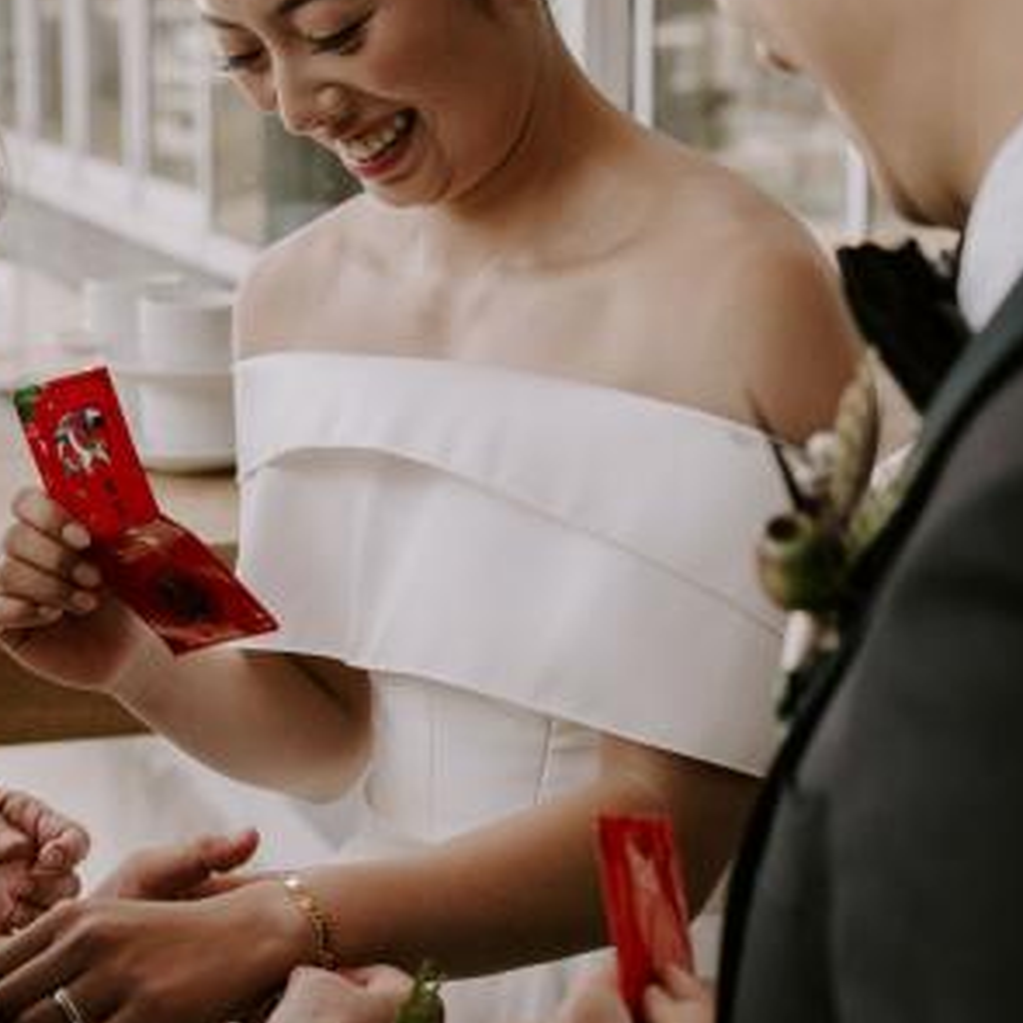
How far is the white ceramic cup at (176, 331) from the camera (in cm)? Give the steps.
Edges: (135, 330), (231, 330)
Actual size ~ 11.7 cm
Size in the image = 231 - 135 = 96 px
Focal length ~ 2270 px
Distance = focal length * actual size / size in the image = 2270 * 11.7 / 96 = 276.7 cm
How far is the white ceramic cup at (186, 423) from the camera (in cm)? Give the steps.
Edges: (126, 409), (234, 409)
Actual size ~ 13.2 cm
Size in the image = 234 - 126 = 108 px
Distance = focal length * actual size / size in the image = 2270 * 13.2 / 108 = 277.4 cm
